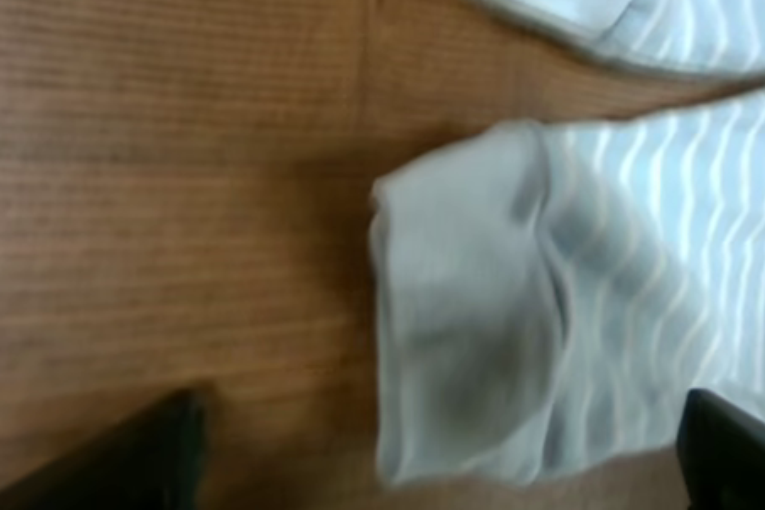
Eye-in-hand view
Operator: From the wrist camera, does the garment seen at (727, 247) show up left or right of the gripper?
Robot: Should be right.
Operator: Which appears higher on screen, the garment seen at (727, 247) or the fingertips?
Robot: In the picture, the garment seen at (727, 247) appears higher than the fingertips.
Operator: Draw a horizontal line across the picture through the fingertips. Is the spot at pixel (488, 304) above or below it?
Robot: In the picture, the spot at pixel (488, 304) is above the fingertips.
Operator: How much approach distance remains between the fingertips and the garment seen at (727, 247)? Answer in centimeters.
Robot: 6.0 cm forward.
